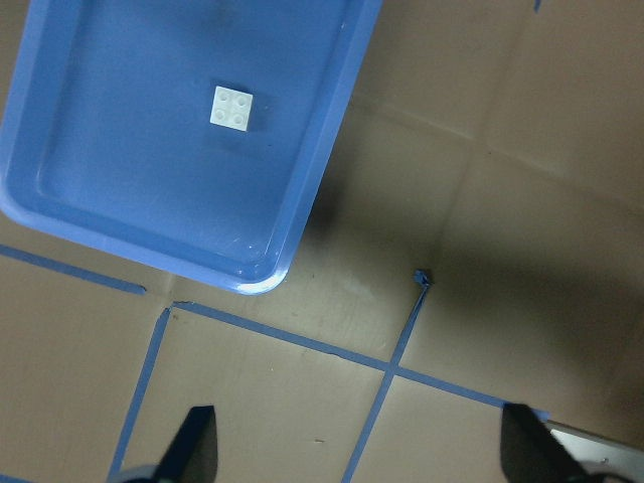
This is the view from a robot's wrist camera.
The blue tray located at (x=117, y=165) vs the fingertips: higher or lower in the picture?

higher

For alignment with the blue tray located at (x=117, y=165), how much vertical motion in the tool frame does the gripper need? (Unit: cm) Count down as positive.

-10.0

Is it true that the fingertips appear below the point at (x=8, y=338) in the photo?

yes

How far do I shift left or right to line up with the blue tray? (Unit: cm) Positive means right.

-20.6

